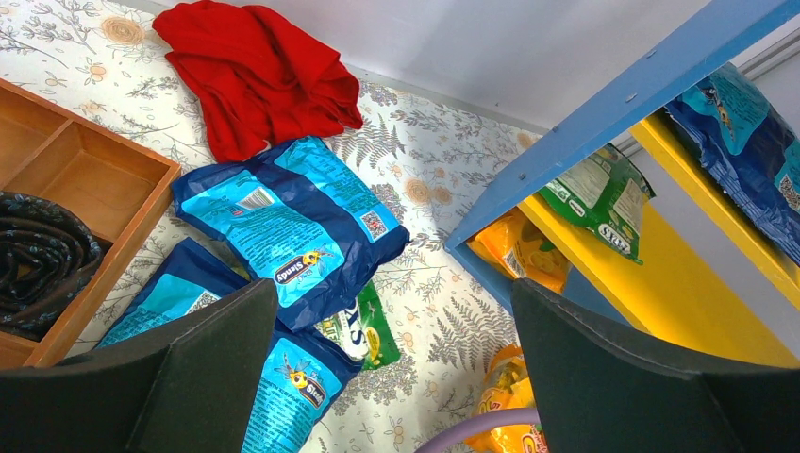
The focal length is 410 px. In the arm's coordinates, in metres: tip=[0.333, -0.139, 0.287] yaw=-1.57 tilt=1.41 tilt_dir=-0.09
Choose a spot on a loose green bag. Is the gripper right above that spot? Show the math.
Loose green bag: at (363, 330)
Going straight down, the gripper lands at: (252, 385)
Gap right in the picture ≈ 0.098 m
Gap up in the picture ≈ 0.059 m
Picture right, in the arm's axes = (cos(yaw), sin(yaw)) = (cos(-1.57), sin(-1.57)) = (0.001, -1.000)
Picture up, in the arm's axes = (-sin(yaw), cos(yaw)) = (1.000, 0.001)
Move = gap right · picture right + gap up · picture up = 0.098 · (0.001, -1.000) + 0.059 · (1.000, 0.001) = (0.059, -0.098) m
Target = tip + move = (0.333, -0.139) + (0.059, -0.098) = (0.392, -0.237) m
Distance to move = √(0.059² + (-0.098)²) = 0.114 m
Lined up (within 0.02 m)? 0.114 ≥ 0.02, so no
